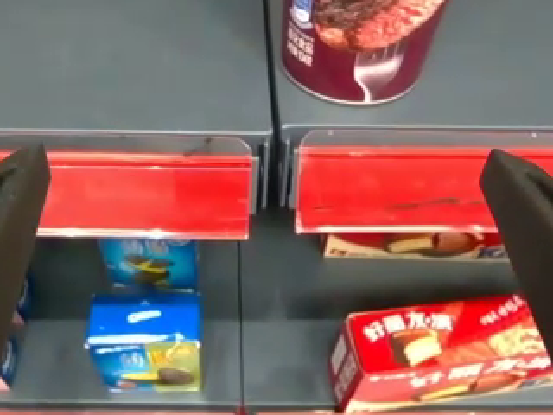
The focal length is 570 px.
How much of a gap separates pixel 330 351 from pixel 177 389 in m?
0.16

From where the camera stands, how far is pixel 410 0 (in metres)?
0.20

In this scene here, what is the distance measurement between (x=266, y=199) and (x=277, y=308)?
1.241 ft

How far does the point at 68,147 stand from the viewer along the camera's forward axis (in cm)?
22.9

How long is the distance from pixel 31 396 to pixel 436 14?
1.638ft

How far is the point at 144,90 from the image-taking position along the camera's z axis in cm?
24.3

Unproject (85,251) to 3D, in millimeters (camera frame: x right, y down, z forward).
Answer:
(-214, 49, 619)

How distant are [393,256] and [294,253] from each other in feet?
0.36

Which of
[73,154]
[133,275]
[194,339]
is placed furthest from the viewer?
[133,275]

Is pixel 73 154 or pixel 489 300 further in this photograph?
pixel 489 300

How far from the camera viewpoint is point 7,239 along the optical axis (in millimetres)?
97

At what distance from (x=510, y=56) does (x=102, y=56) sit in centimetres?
19.0

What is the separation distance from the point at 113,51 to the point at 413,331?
0.36m

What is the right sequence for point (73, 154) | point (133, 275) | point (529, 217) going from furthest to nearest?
point (133, 275), point (73, 154), point (529, 217)

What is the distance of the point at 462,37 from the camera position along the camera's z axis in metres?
0.27

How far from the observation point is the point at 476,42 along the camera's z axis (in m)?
0.27

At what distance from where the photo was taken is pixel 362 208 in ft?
0.82

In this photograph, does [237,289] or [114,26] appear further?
[237,289]

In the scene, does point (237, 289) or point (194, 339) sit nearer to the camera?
point (194, 339)

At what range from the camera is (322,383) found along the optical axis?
570 millimetres

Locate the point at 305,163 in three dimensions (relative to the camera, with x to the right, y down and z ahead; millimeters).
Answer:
(11, -18, 234)

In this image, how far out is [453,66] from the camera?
10.32 inches

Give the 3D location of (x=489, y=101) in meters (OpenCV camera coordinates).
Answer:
(0.091, -0.046, 0.250)
